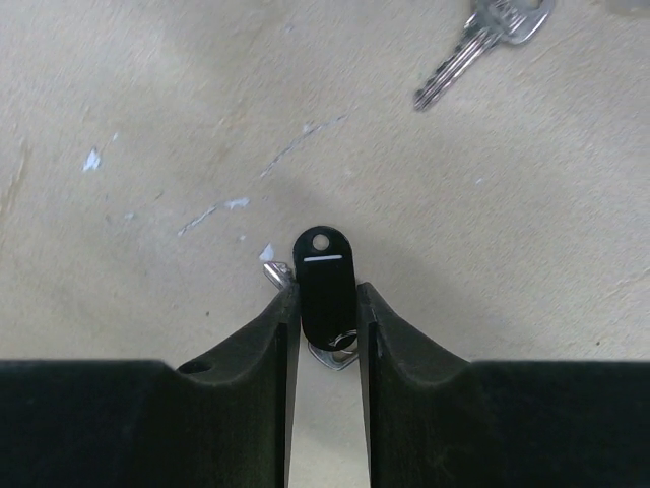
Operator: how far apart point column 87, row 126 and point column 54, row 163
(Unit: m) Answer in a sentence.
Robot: The direct distance between point column 87, row 126 and point column 54, row 163 works out to 0.019 meters.
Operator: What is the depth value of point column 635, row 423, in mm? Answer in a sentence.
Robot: Measured from the camera, point column 635, row 423 is 31 millimeters away.
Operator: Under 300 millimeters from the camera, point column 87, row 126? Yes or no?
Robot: yes
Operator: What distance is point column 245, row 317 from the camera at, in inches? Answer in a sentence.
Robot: In camera coordinates, point column 245, row 317 has a depth of 6.2 inches.
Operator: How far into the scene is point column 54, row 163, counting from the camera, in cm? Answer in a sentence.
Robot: The distance between the lens and point column 54, row 163 is 14.3 centimeters.
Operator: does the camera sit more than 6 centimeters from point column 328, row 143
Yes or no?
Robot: yes
